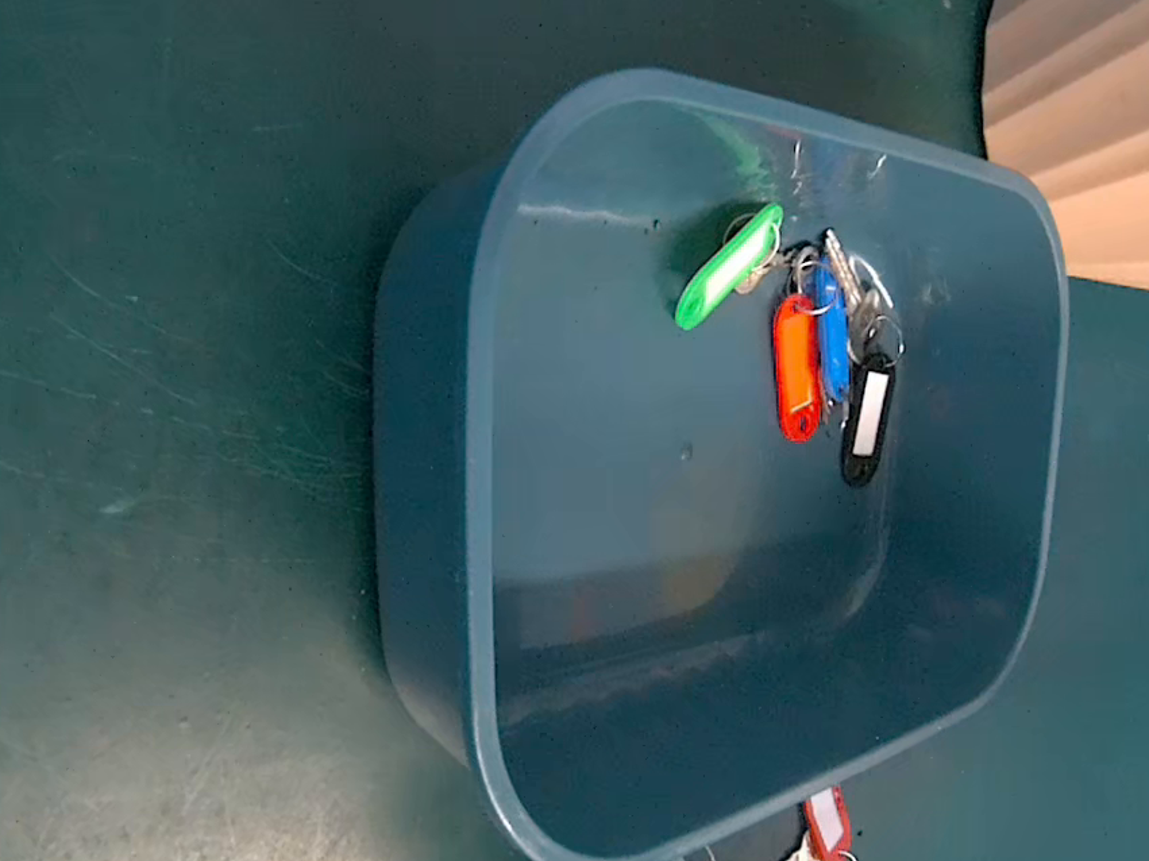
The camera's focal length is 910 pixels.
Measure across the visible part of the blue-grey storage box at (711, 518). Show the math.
Physical span: about 16.3 cm
Edge pixels: (696, 844), (732, 89)
Span in the image = sqrt((732 - 696)^2 + (844 - 89)^2) = 756 px
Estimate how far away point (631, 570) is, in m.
0.279
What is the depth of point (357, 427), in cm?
21.9
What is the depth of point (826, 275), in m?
0.312
